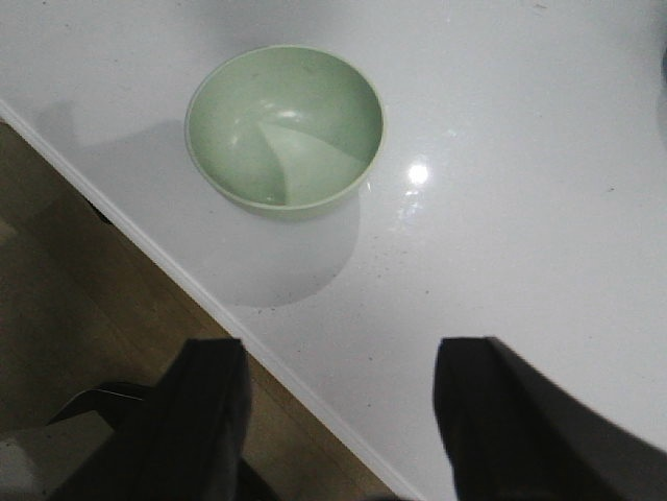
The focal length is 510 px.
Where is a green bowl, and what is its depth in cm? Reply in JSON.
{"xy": [283, 122], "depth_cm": 40.3}
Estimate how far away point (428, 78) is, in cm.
42.8
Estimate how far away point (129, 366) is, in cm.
100.6
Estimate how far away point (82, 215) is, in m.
1.149
